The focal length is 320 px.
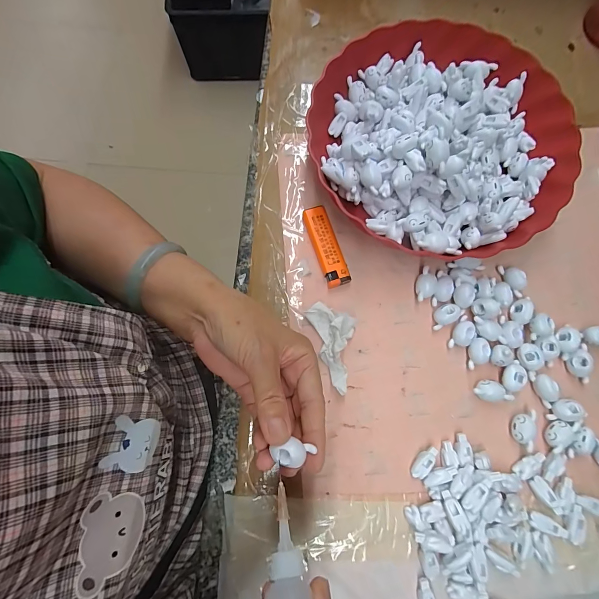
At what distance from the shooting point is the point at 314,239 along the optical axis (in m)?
0.312

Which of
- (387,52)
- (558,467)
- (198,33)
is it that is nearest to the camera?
(558,467)

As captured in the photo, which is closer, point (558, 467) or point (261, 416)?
point (261, 416)

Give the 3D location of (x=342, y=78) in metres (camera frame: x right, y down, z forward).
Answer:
(0.044, -0.224, 0.333)

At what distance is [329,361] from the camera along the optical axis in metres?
0.281

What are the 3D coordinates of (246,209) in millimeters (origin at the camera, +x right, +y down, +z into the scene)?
(-55, -92, 336)

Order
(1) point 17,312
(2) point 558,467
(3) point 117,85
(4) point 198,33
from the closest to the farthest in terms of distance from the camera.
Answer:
(1) point 17,312, (2) point 558,467, (4) point 198,33, (3) point 117,85

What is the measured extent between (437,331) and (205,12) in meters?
1.291

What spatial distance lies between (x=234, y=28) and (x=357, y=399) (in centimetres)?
131.3

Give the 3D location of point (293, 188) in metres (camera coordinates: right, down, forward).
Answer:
(-0.006, -0.114, 0.336)

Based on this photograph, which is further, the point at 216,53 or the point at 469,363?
the point at 216,53

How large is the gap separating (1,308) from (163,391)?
111 mm

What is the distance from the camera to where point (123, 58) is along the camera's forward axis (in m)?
1.340

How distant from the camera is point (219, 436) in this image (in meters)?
0.283

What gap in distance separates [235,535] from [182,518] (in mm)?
72

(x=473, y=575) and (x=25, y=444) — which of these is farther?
(x=473, y=575)

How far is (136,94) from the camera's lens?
57.87 inches

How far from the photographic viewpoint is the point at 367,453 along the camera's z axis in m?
0.273

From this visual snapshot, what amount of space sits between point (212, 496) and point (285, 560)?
0.139m

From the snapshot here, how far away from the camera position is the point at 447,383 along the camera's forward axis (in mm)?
290

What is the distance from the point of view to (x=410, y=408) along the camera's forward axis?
0.932 feet

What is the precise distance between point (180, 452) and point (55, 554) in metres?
0.137

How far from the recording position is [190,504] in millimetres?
304
